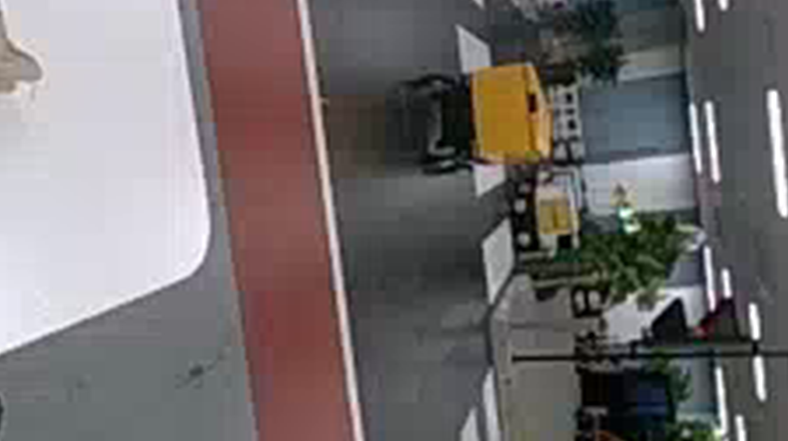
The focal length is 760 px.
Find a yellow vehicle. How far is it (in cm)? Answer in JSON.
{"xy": [492, 127], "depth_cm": 452.6}
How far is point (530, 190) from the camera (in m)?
8.774
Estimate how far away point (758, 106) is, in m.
8.020
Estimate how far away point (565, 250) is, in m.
8.297
